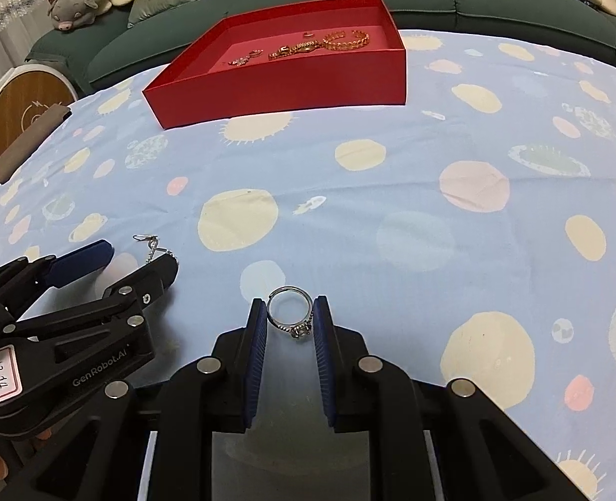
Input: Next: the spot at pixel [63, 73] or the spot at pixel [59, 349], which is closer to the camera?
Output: The spot at pixel [59, 349].
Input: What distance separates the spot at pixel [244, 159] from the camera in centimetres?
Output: 21.7 centimetres.
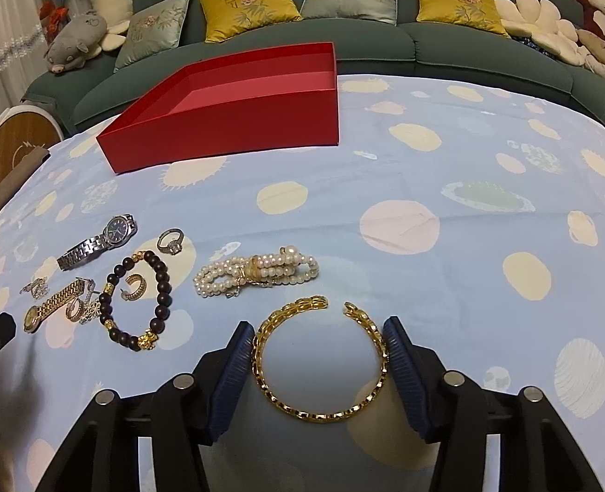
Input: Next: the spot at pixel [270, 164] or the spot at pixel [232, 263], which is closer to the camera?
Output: The spot at pixel [232, 263].
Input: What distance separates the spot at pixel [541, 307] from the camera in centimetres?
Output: 11.0 centimetres.
